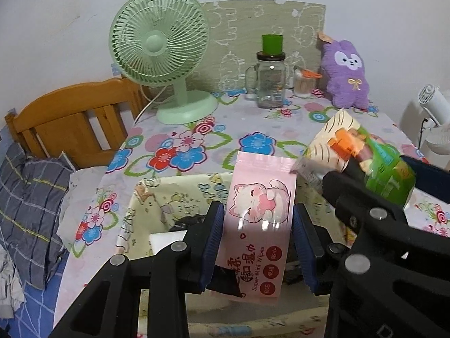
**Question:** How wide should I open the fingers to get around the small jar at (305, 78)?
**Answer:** Around 2.5 in

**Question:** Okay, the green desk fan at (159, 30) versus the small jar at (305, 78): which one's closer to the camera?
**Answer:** The green desk fan

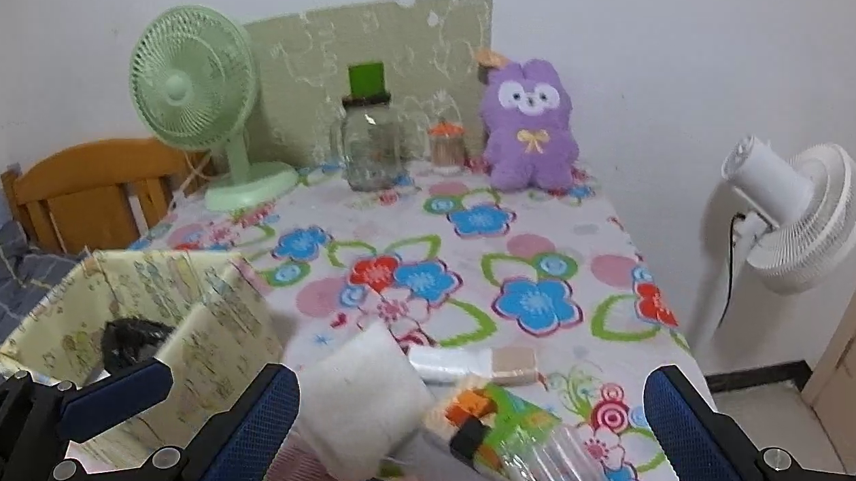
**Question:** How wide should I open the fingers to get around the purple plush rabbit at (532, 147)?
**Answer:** Around 4.7 in

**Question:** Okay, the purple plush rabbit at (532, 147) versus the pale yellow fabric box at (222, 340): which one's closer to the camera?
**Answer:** The pale yellow fabric box

